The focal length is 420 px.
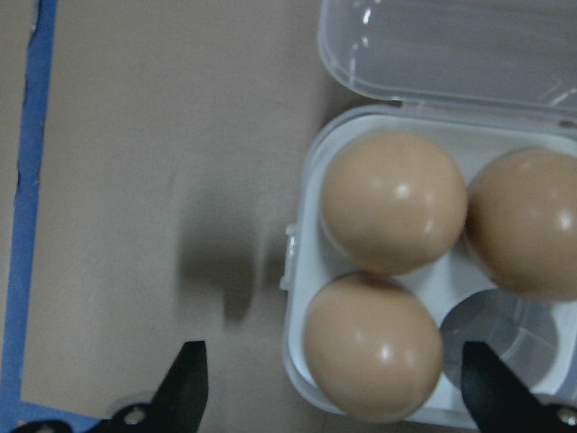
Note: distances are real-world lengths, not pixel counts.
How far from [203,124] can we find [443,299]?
0.354ft

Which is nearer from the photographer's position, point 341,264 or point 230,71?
point 341,264

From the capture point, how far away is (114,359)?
181 millimetres

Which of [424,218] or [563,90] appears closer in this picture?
[424,218]

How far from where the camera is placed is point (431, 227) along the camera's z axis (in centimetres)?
10.2

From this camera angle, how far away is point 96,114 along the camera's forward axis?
16.5 cm

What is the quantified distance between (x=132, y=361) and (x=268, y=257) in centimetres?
7.6

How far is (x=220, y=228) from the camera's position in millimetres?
170

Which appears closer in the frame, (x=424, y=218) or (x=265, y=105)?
(x=424, y=218)

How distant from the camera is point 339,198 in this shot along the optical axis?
0.10m

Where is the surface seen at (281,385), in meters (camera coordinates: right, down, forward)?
(-0.005, 0.073, 0.180)

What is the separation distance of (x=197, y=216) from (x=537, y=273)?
12.0cm

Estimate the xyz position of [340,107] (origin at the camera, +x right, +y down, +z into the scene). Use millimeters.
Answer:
(18, -42, 160)

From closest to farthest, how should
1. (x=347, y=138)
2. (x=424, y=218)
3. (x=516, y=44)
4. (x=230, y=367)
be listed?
1. (x=424, y=218)
2. (x=347, y=138)
3. (x=516, y=44)
4. (x=230, y=367)

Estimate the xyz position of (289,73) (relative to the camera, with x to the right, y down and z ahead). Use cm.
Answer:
(-0.1, -5.5, 15.9)

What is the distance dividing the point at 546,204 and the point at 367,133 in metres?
0.05

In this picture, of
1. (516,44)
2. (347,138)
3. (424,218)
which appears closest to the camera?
(424,218)

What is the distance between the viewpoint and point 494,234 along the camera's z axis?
0.11 meters

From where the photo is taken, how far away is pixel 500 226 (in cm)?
10.6

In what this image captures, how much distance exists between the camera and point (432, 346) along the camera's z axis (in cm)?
11.4

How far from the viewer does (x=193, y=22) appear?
0.16 m
